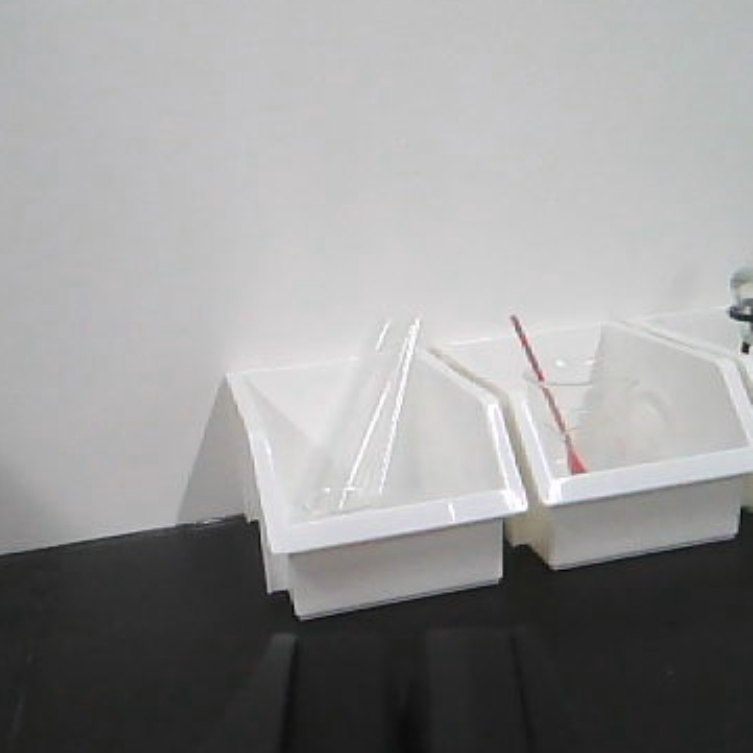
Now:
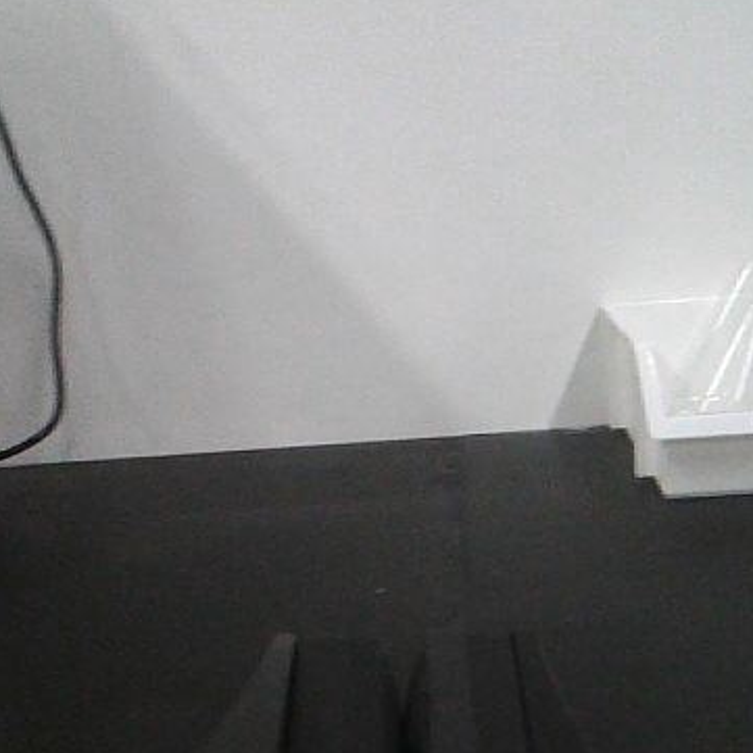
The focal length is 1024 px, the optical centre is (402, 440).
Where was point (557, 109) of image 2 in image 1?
[142, 141]
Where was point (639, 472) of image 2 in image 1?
[270, 586]
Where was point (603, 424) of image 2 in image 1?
[239, 514]
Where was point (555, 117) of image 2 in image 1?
[141, 151]
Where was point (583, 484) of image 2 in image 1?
[201, 608]
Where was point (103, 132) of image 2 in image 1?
out of view
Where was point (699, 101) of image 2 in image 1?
[311, 133]
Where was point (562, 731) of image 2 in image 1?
on the gripper
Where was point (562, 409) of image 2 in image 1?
[189, 500]
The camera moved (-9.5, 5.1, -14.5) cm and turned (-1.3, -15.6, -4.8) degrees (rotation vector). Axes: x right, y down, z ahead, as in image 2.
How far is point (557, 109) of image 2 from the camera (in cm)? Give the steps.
In image 1: (142, 141)
Lens distortion: small
Corrected for the turn = (142, 141) rotated by (1.3, 15.6, 4.8) degrees = (451, 115)
Parallax in x = 451 - 557 = -106 px
Pixels from centre = 451 - 402 = 49 px
Depth = (focal length * move right - pixels from centre * move ahead) / parallax = (1024 * (-9.5) - 49 * (-14.5)) / (-106) = (-9728 - (-710.5)) / (-106) = -9017.5 / (-106) = 85.1 cm
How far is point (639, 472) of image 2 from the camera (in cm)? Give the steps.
In image 1: (270, 586)
Lens distortion: small
Corrected for the turn = (270, 586) rotated by (1.3, 15.6, 4.8) degrees = (539, 563)
Parallax in x = 539 - 639 = -100 px
Pixels from centre = 539 - 402 = 137 px
Depth = (focal length * move right - pixels from centre * move ahead) / parallax = (1024 * (-9.5) - 137 * (-14.5)) / (-100) = (-9728 - (-1986.5)) / (-100) = -7741.5 / (-100) = 77.4 cm
